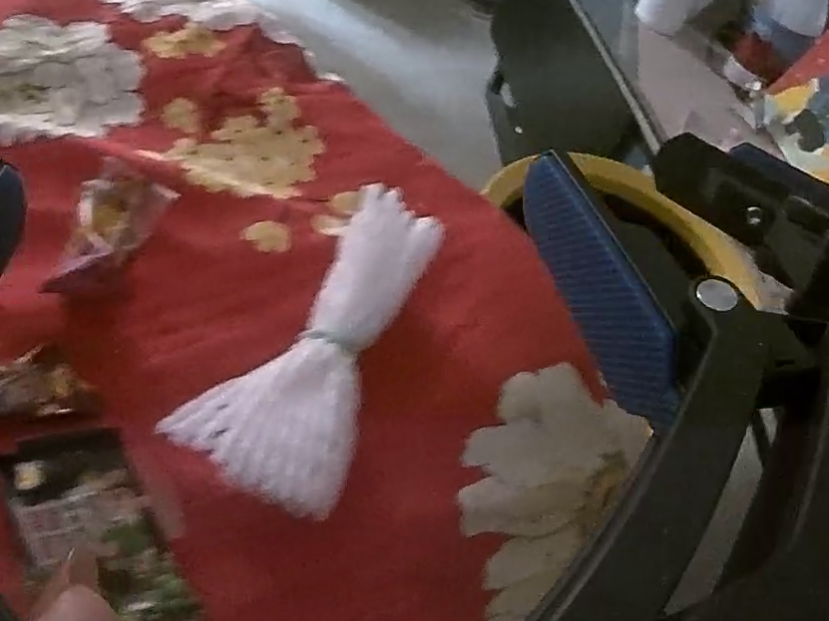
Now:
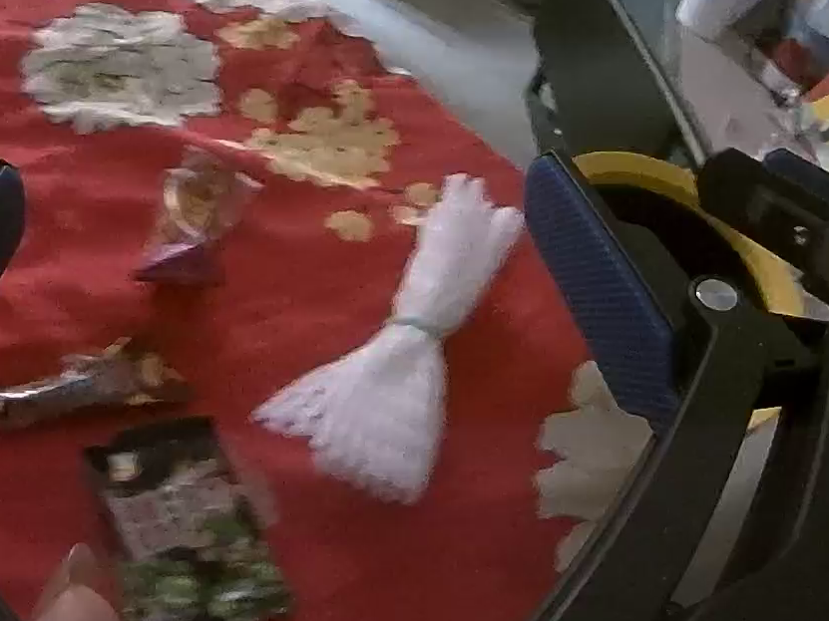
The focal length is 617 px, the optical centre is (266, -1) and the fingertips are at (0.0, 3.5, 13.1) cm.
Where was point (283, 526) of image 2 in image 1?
[188, 539]
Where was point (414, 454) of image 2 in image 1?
[320, 470]
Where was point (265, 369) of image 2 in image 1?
[174, 381]
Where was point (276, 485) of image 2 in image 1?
[181, 498]
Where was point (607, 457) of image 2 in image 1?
[538, 472]
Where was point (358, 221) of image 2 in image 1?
[276, 232]
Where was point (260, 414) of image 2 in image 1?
[164, 427]
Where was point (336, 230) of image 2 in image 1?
[253, 241]
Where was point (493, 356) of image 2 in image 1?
[412, 370]
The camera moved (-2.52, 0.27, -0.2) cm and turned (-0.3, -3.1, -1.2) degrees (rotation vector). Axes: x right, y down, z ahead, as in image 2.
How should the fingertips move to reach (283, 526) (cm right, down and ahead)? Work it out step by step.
In image 1: (188, 539)
Lens distortion: too large to triangulate
Depth by eye ≈ 14.3 cm
Right of the camera ≈ 0.5 cm
Down from the camera ≈ 16.9 cm
Offset = (right, down, depth) - fingertips = (0.5, 16.9, 14.3) - (0.0, 3.5, 13.1) = (0.5, 13.4, 1.2) cm
Would closing now pinch that exact spot? no
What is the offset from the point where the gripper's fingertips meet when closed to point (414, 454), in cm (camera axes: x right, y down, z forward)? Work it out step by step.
In image 1: (320, 470)
Lens distortion: too large to triangulate
Depth by eye ≈ 15.3 cm
Right of the camera ≈ 4.7 cm
Down from the camera ≈ 14.5 cm
Offset = (right, down, depth) - fingertips = (4.7, 14.5, 15.3) - (0.0, 3.5, 13.1) = (4.7, 11.0, 2.2) cm
Would closing now pinch that exact spot? no
